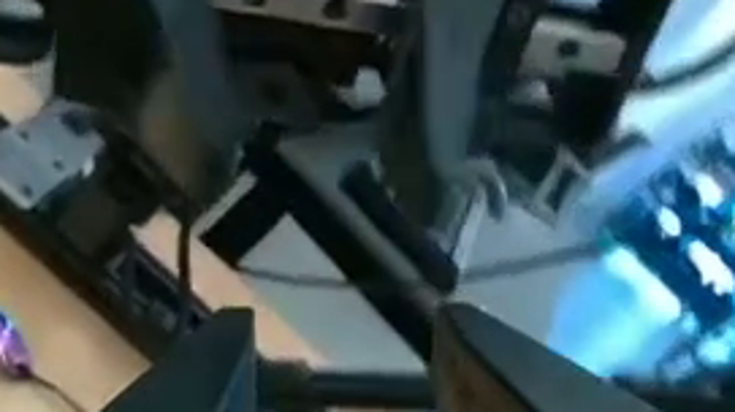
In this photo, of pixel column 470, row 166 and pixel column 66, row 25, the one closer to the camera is pixel column 470, row 166.
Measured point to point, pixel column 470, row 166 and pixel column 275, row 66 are 8.0 centimeters apart.
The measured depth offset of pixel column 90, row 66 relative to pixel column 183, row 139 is 4.4 centimeters.
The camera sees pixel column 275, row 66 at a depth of 22.4 centimeters.
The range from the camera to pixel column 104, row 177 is 53.5 centimeters.
